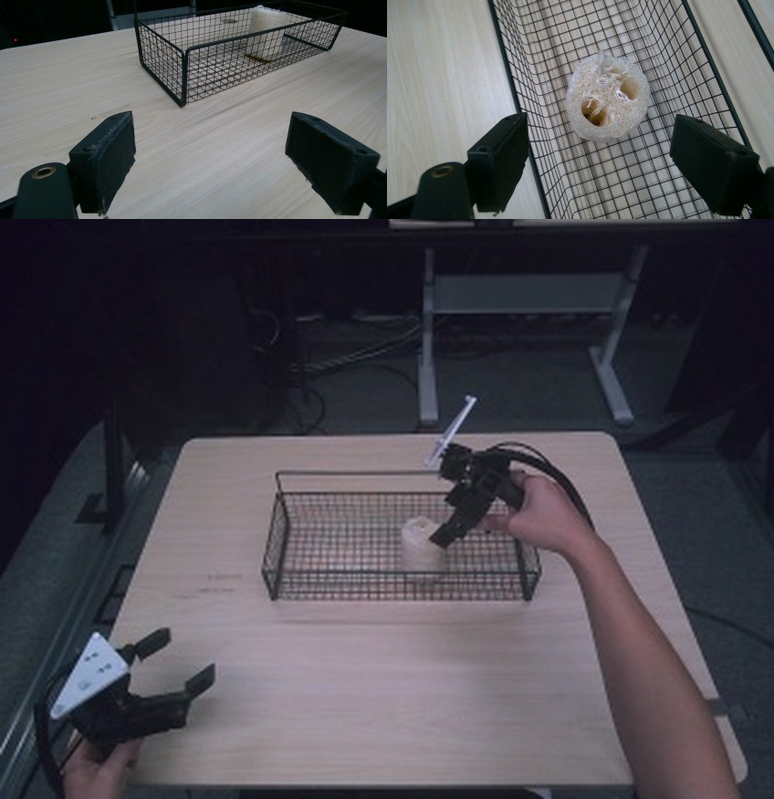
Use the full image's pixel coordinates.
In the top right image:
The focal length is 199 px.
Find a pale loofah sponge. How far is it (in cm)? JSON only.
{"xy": [608, 101], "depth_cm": 14.2}
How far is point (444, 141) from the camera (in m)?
0.23
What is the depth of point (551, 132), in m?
0.22
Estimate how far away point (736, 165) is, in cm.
6.1
